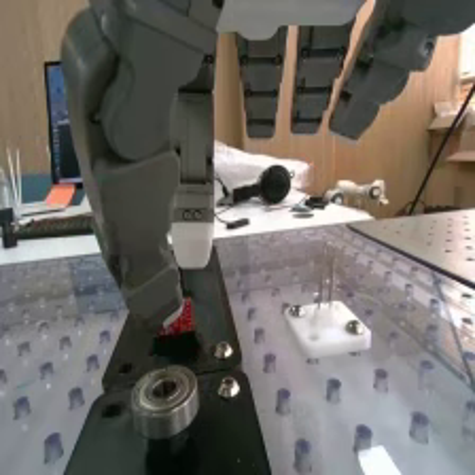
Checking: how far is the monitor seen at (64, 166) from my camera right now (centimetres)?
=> ~95.3 cm
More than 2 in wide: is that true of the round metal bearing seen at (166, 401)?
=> no
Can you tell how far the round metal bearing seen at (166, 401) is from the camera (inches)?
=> ~3.8 in
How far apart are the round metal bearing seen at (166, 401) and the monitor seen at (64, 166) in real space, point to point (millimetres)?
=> ~1043 mm
